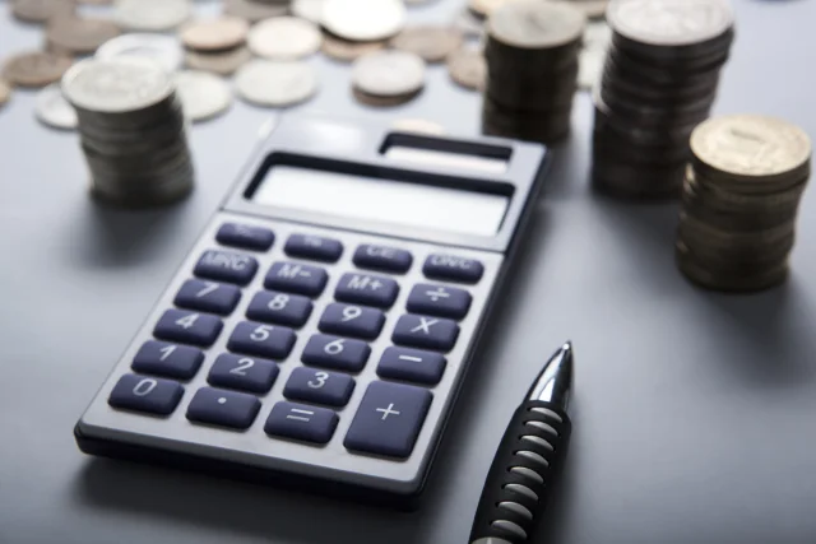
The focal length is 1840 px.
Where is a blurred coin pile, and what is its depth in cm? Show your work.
Location: (741, 201)
Edge pixels: (722, 289), (760, 116)
Span in pixels = √((760 - 722)² + (289 - 116)²) = 177 px
Actual span ≈ 3.6 cm
Depth = focal length × actual span / span in pixels = 1840 × 3.6 / 177 = 37.4 cm
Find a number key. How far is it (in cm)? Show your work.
Location: (145, 394)
Edge pixels: (111, 393), (180, 396)
Span in pixels = √((180 - 111)² + (396 - 393)²) = 69 px
Actual span ≈ 1.3 cm
Depth = focal length × actual span / span in pixels = 1840 × 1.3 / 69 = 34.7 cm
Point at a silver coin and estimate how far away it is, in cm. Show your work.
Location: (116, 84)
Edge pixels: (63, 85), (171, 84)
Span in pixels = √((171 - 63)² + (85 - 84)²) = 108 px
Actual span ≈ 2.4 cm
Depth = focal length × actual span / span in pixels = 1840 × 2.4 / 108 = 40.9 cm
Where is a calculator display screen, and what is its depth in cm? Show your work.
Location: (383, 200)
Edge pixels: (260, 185), (502, 215)
Span in pixels = √((502 - 260)² + (215 - 185)²) = 244 px
Actual span ≈ 5.3 cm
Depth = focal length × actual span / span in pixels = 1840 × 5.3 / 244 = 40.0 cm
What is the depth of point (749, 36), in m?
0.466
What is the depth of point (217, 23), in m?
0.472
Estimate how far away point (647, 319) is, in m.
0.380
